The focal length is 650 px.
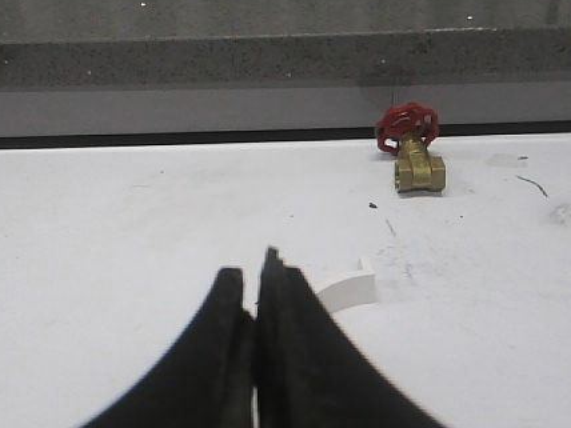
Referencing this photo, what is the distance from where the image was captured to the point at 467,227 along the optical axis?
45.6 centimetres

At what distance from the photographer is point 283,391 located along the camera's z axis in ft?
0.285

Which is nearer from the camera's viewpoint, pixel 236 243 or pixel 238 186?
pixel 236 243

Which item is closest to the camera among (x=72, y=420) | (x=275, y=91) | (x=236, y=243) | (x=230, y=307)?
(x=230, y=307)

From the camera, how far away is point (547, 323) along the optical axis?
14.72 inches

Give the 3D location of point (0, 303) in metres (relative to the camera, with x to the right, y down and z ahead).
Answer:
(-0.170, 0.053, 0.393)

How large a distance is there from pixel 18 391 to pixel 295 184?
0.835ft

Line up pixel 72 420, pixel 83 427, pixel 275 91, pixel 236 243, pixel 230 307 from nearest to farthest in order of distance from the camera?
pixel 83 427 → pixel 230 307 → pixel 72 420 → pixel 236 243 → pixel 275 91

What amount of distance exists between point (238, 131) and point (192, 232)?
0.516ft

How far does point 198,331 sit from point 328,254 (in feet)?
1.106

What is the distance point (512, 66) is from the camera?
549mm

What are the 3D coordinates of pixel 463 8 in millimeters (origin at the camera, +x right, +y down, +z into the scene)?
(161, -185, 586)

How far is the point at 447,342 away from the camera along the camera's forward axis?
1.187ft

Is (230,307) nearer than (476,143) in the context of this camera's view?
Yes

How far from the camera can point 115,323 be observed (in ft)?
1.235

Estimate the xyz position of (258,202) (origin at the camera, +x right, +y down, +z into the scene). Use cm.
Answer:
(-2.1, -0.9, 49.0)

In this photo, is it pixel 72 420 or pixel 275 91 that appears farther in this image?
pixel 275 91

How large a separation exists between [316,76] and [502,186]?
0.571 feet

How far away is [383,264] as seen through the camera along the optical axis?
423 mm

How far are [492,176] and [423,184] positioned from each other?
0.068 m

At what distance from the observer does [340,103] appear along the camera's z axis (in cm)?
56.8

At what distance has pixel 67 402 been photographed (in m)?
0.328

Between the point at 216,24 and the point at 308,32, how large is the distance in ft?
0.279
